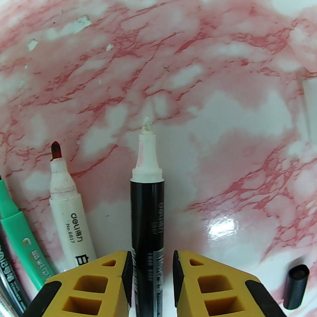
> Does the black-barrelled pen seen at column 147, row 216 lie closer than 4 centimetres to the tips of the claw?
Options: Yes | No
Yes
